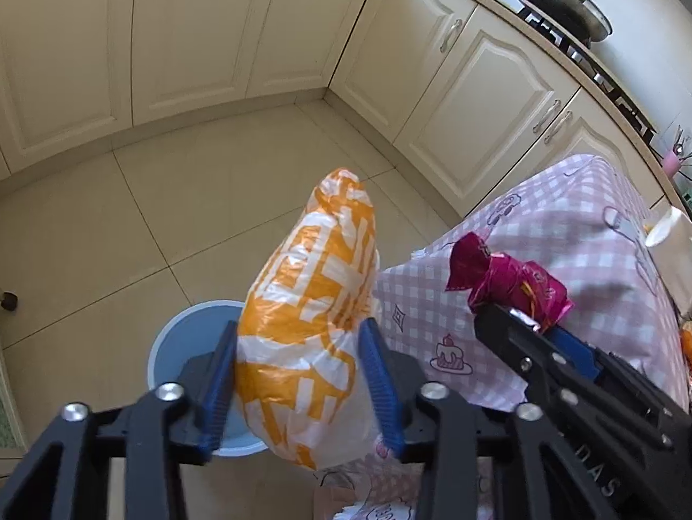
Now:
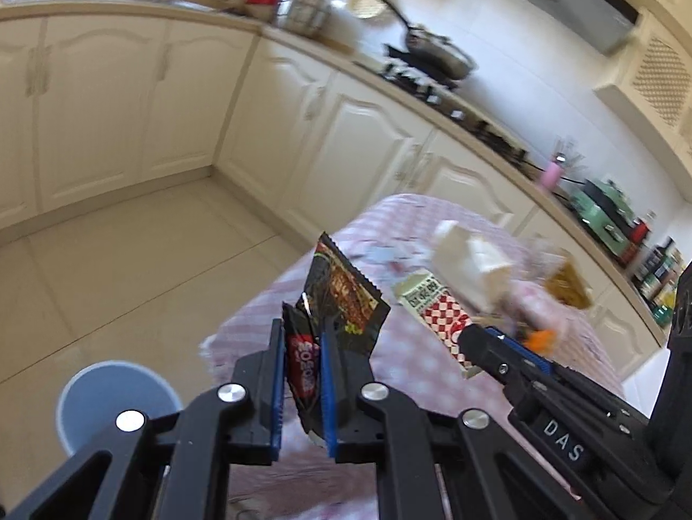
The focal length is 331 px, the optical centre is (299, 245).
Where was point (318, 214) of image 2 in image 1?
[443, 154]
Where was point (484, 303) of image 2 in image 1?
[685, 304]
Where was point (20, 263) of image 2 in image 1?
[105, 179]
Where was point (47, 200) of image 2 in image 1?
[142, 112]
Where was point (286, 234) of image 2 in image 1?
[402, 170]
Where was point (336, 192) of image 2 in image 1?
[466, 133]
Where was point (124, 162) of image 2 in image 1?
[234, 75]
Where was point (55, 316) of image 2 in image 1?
[145, 238]
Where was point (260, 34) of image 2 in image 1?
out of view
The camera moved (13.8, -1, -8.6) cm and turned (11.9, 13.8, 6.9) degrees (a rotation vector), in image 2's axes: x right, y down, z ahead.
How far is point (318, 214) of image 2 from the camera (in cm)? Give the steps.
Match in image 1: (443, 154)
Lens distortion: too large to triangulate
Depth by eye ≈ 130.7 cm
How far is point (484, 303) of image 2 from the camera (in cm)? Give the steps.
Match in image 1: (685, 304)
Lens distortion: too large to triangulate
Depth by eye ≈ 29.0 cm
